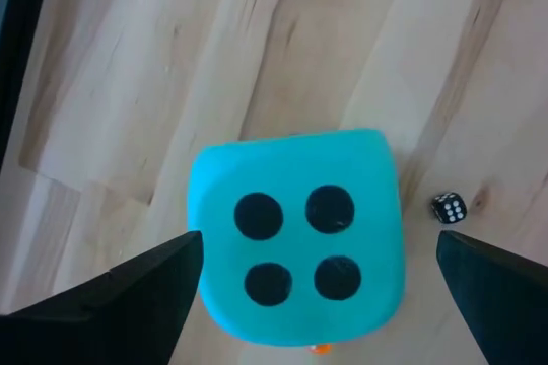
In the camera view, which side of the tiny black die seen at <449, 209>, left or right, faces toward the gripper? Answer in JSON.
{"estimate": "left"}
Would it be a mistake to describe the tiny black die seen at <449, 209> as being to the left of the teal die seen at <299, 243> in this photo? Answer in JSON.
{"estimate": "yes"}
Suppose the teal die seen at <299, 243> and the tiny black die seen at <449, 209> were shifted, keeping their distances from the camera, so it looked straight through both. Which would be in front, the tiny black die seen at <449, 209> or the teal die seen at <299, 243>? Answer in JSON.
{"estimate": "the teal die"}
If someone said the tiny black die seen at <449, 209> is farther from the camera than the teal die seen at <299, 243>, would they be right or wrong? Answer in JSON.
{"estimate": "right"}
